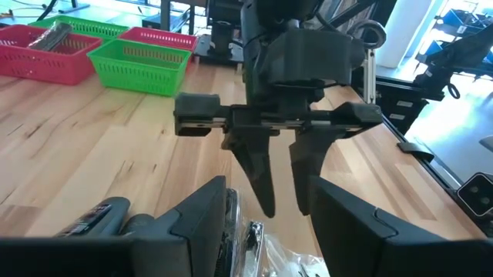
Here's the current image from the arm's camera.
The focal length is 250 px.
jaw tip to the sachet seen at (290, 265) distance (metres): 0.156
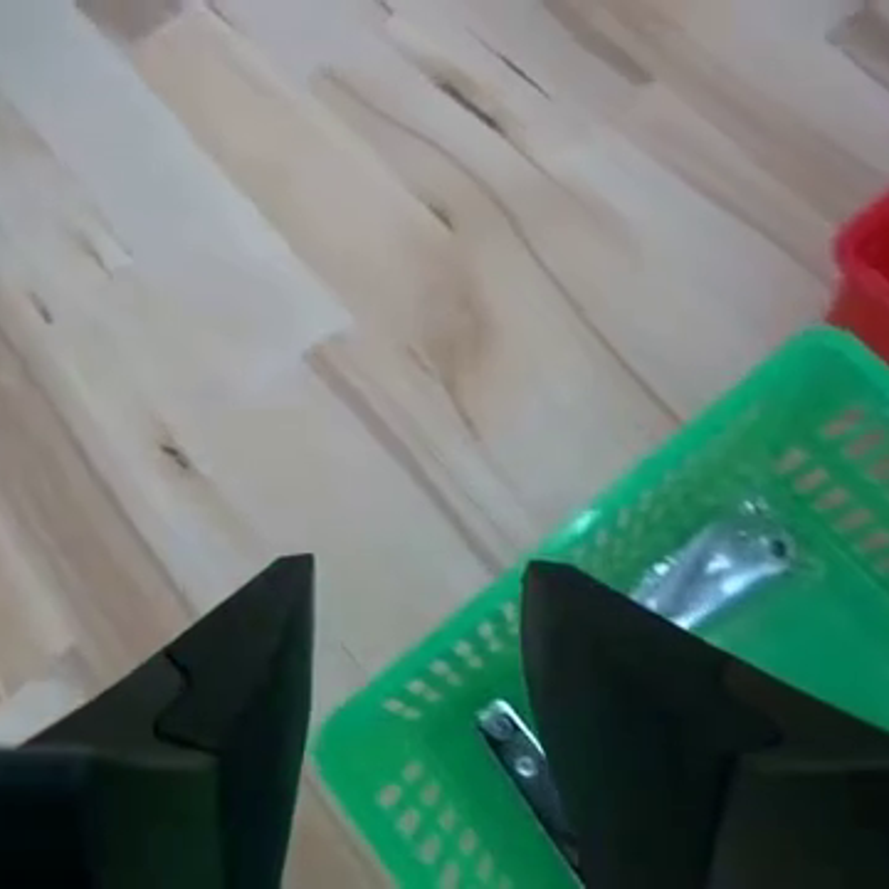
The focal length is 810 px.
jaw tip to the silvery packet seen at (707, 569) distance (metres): 0.141
